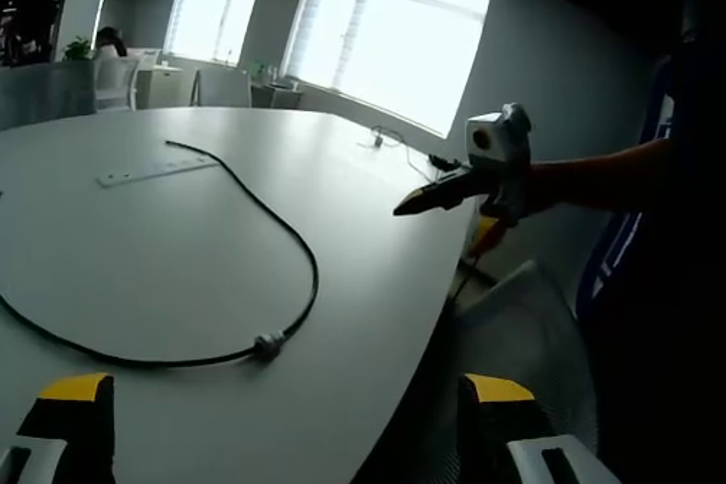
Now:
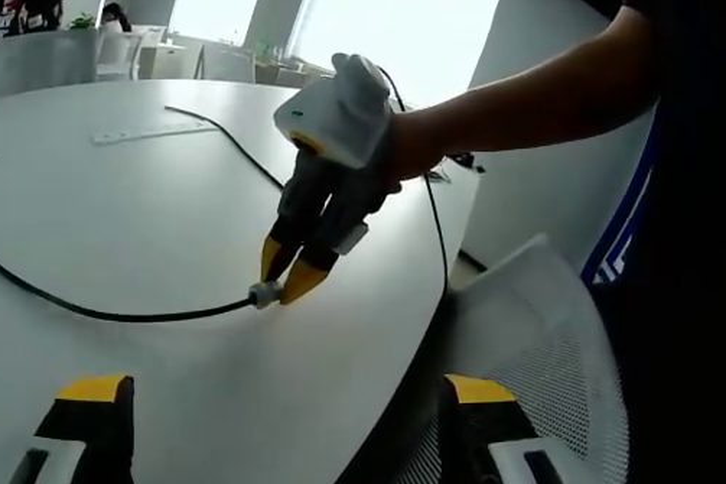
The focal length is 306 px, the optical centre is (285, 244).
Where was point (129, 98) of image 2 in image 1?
[130, 134]
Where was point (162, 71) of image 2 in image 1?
[159, 95]
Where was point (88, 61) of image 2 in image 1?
[87, 91]
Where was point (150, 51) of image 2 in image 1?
[146, 74]
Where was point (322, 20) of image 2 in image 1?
[315, 38]
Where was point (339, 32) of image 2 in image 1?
[332, 50]
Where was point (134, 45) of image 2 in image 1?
[131, 69]
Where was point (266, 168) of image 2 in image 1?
[266, 203]
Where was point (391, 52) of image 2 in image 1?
[383, 70]
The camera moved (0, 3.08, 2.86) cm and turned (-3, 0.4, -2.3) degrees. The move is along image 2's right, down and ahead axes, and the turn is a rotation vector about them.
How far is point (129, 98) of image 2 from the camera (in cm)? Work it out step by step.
In image 1: (130, 134)
Lens distortion: too large to triangulate
Depth ≈ 72.0 cm
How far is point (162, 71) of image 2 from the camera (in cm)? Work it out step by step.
In image 1: (159, 95)
Lens distortion: too large to triangulate
Depth ≈ 303.0 cm
